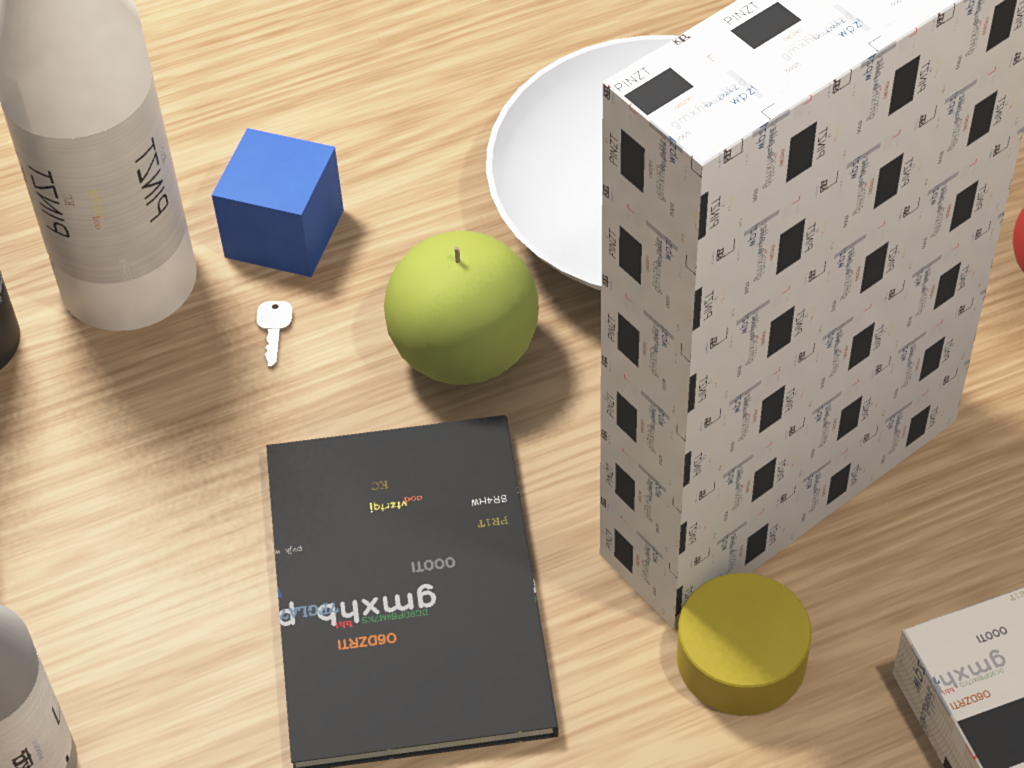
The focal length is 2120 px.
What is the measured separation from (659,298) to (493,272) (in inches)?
9.27

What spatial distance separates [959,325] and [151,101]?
0.411 metres

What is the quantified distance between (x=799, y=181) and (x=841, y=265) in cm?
8.1

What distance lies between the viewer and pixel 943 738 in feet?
3.181

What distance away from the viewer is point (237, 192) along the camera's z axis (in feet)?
3.744

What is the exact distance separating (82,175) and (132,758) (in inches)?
11.30

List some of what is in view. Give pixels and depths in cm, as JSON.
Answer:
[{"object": "box", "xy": [791, 266], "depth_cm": 86.5}, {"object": "cube", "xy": [278, 202], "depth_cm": 113.6}]

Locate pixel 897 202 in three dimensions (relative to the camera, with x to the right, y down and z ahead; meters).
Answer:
(0.162, -0.076, 0.891)

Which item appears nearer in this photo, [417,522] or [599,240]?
[417,522]

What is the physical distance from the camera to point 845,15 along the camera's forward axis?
0.812 m

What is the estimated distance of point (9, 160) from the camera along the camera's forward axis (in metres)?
1.232

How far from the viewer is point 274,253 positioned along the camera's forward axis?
1164mm

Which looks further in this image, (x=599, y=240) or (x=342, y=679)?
(x=599, y=240)

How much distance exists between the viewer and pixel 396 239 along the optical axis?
3.892ft

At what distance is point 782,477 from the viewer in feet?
3.271

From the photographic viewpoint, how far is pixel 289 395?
1122 mm

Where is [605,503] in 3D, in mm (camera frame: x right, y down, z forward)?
(45, 57, 1014)

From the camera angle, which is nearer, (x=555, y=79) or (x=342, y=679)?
(x=342, y=679)
